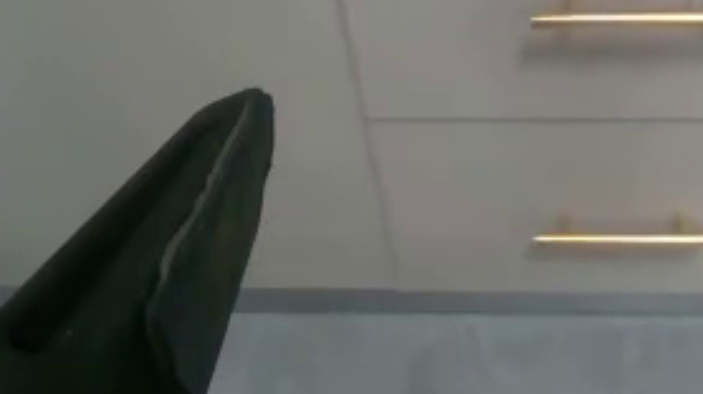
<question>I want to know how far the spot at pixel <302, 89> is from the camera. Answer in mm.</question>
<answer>Approx. 561 mm.</answer>
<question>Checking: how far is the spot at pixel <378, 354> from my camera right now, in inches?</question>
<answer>Approx. 30.5 in.</answer>
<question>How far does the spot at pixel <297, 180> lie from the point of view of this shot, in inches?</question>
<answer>Approx. 24.6 in.</answer>
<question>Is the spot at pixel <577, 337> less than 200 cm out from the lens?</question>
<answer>Yes.</answer>
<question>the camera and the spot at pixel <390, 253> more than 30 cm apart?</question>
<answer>Yes.</answer>
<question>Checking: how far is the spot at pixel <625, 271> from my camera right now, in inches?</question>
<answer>Approx. 25.7 in.</answer>
